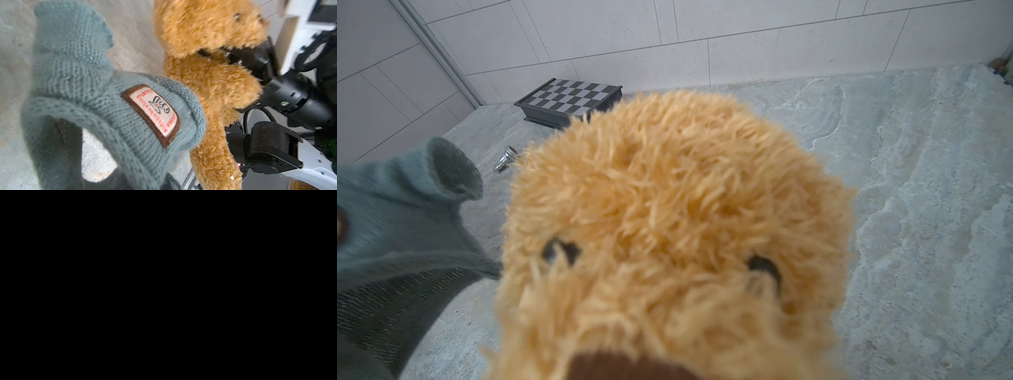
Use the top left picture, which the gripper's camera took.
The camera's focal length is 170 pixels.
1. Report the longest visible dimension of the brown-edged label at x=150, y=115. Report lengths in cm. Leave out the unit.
3.3
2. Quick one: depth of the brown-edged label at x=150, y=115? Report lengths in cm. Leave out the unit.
8.5
